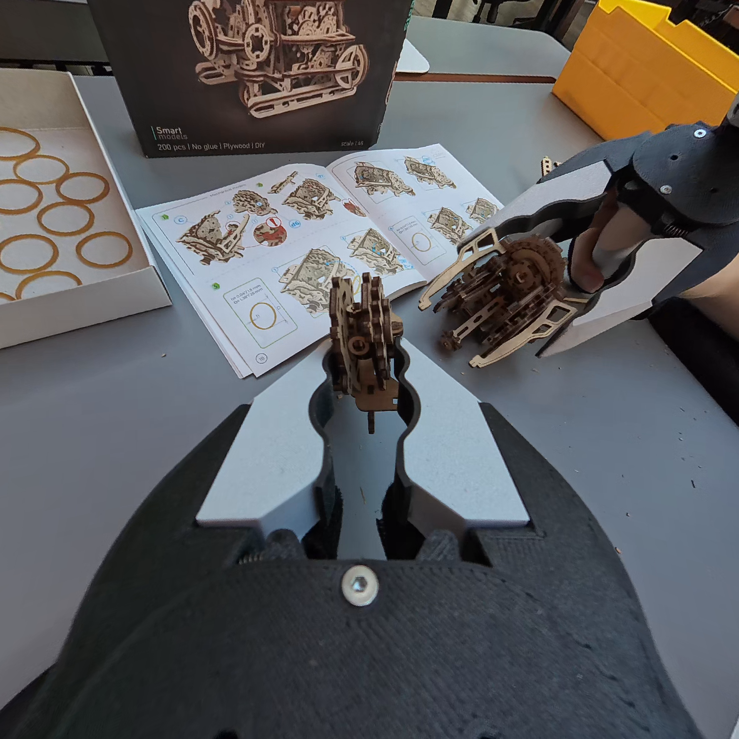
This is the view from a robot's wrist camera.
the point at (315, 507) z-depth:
7.2 cm.
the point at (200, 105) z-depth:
21.2 cm.
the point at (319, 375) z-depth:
10.7 cm.
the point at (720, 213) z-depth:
17.4 cm.
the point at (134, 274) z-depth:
15.3 cm.
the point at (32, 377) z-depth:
15.0 cm.
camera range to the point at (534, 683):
4.1 cm.
